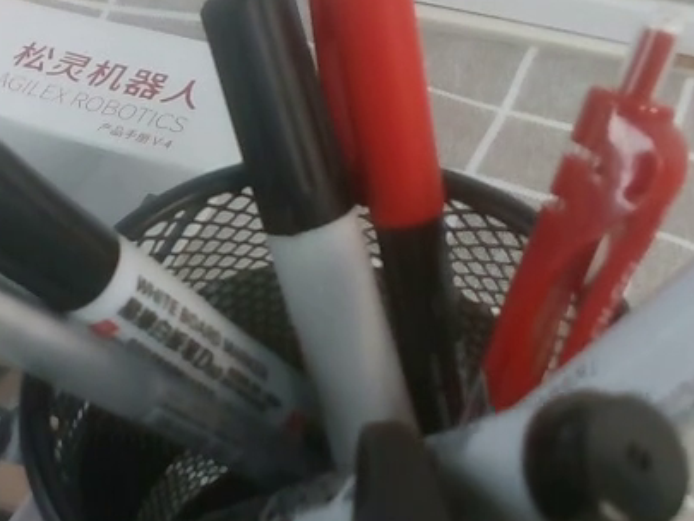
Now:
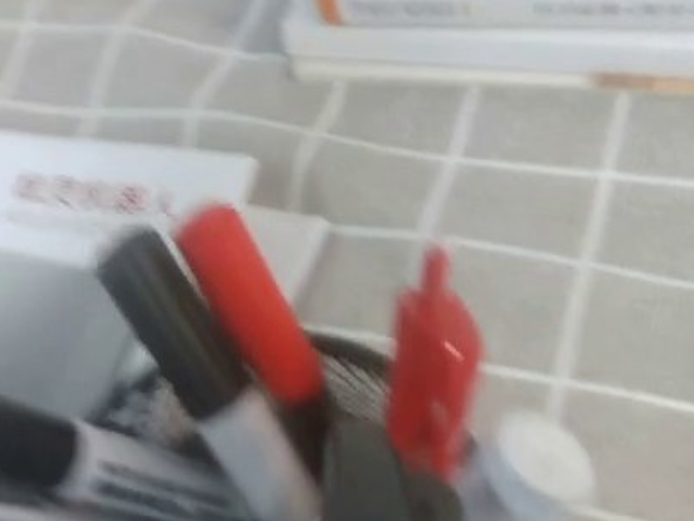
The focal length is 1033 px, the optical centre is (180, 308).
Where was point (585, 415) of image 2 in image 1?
hidden
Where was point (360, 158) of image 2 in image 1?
hidden
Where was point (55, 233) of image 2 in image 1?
[53, 105]
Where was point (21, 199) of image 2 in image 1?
[20, 67]
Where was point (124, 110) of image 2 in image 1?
[144, 10]
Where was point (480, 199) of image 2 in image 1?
[533, 155]
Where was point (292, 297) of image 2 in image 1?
hidden
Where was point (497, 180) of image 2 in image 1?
[553, 140]
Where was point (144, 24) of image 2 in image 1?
out of view
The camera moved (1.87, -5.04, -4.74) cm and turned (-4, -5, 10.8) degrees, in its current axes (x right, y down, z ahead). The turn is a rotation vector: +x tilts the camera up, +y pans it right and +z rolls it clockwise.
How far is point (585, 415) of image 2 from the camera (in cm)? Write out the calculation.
Match in image 1: hidden, so can't triangulate
Estimated depth ~ 28.7 cm
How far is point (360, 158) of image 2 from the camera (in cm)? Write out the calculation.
Match in image 1: hidden, so can't triangulate
Estimated depth ~ 35.8 cm
